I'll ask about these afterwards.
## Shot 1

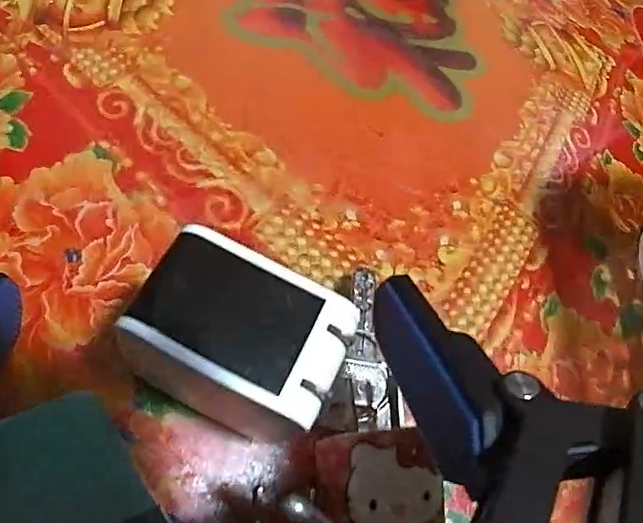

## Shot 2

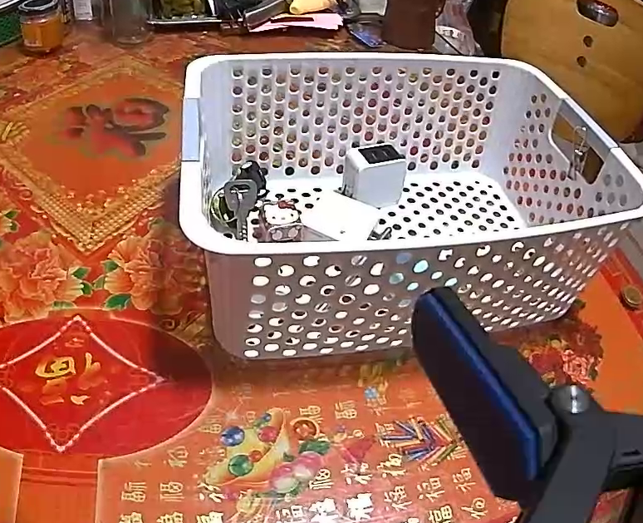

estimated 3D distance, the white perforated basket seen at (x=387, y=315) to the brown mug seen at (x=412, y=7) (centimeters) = 55.8
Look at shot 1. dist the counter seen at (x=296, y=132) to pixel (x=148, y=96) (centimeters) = 5.9
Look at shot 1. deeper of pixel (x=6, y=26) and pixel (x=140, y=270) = pixel (x=6, y=26)
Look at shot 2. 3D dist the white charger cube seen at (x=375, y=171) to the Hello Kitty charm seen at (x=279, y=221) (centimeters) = 9.1
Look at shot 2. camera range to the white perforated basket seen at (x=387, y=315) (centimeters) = 29.3
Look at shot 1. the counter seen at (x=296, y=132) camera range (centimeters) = 19.1
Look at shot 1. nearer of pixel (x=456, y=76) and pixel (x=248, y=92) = pixel (x=248, y=92)
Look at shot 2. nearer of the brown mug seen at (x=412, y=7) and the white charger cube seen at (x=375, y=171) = white charger cube
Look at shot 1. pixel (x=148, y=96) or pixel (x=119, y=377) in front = pixel (x=119, y=377)
